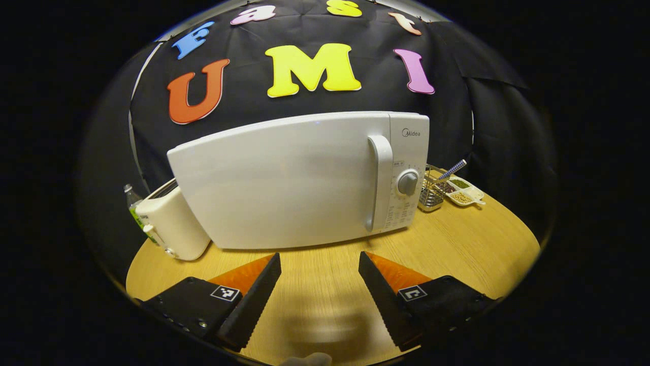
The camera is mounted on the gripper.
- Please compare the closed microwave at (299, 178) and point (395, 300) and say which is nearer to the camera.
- Point (395, 300)
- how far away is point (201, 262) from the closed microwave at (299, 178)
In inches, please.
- 11.9 in
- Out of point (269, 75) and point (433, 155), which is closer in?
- Point (269, 75)
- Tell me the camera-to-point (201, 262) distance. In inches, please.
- 9.1 in
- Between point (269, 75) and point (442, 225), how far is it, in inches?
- 28.8 in
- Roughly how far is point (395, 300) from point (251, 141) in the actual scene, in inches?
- 8.4 in
